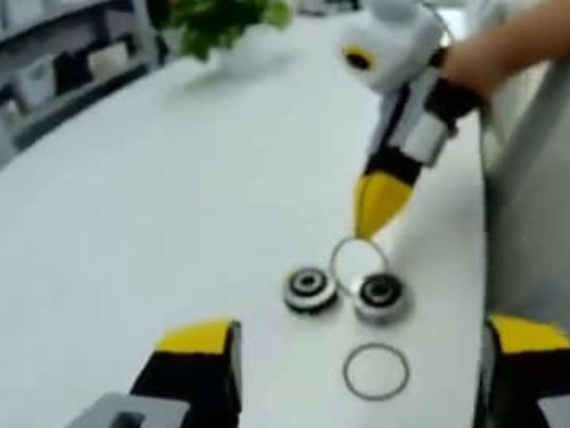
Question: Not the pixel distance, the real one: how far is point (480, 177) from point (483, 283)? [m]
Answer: About 0.15 metres

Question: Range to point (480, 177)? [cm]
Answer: About 34 centimetres

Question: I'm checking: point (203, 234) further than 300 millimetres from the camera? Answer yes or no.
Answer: Yes

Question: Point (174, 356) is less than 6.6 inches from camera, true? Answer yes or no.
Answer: Yes

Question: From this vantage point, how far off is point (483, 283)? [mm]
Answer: About 238 millimetres

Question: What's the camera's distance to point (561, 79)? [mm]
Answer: About 231 millimetres

